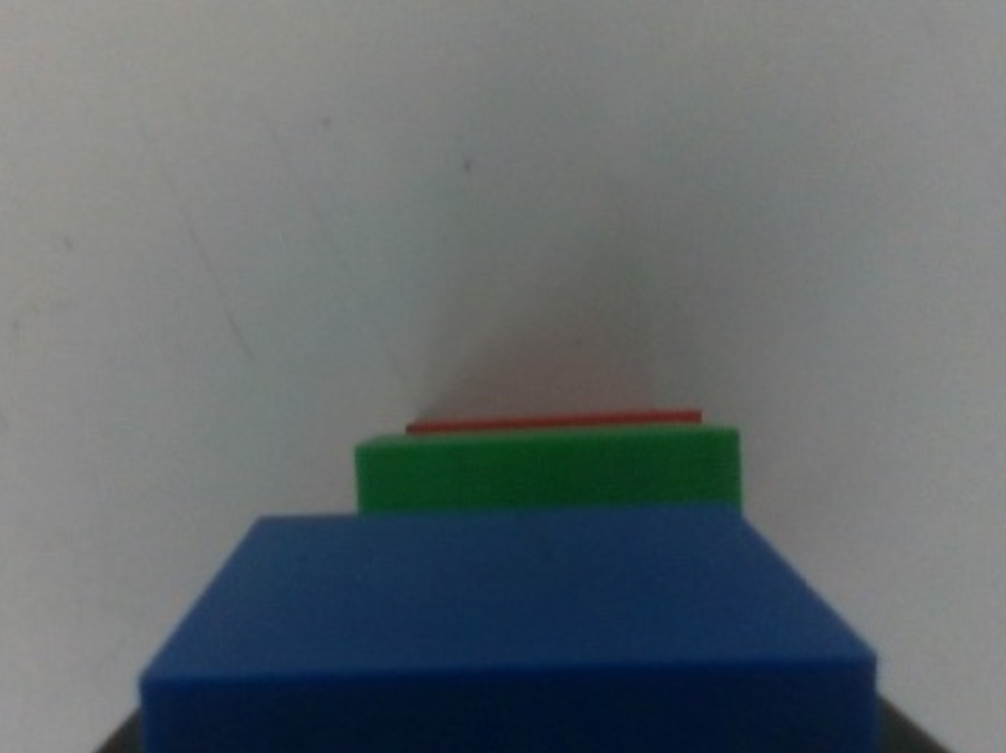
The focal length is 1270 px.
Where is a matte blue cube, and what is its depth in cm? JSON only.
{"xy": [511, 717], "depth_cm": 9.4}
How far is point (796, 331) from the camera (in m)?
0.260
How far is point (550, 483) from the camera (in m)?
0.169
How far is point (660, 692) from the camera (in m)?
0.094
